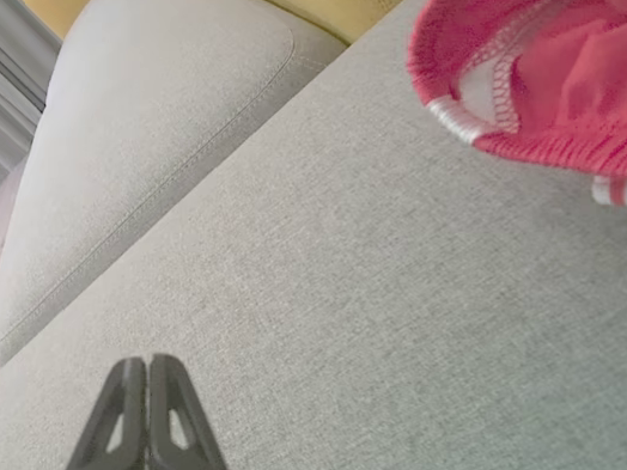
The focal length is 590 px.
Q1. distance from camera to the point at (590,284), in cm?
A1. The point at (590,284) sits about 19.9 cm away.

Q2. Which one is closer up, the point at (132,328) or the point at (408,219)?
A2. Pretty sure it's the point at (408,219).

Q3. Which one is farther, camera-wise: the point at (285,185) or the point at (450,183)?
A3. I think the point at (285,185).

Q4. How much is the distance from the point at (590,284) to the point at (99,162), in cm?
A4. About 62.4 cm, straight-line.

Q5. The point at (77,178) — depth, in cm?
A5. Roughly 72.7 cm from the viewpoint.

